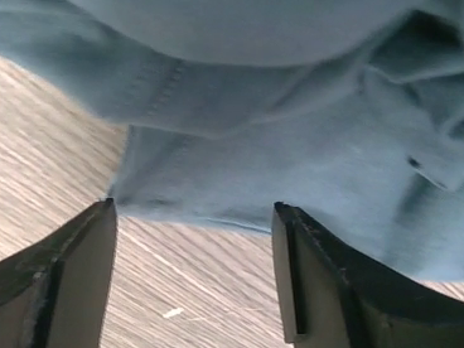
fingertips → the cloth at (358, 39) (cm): 8.0
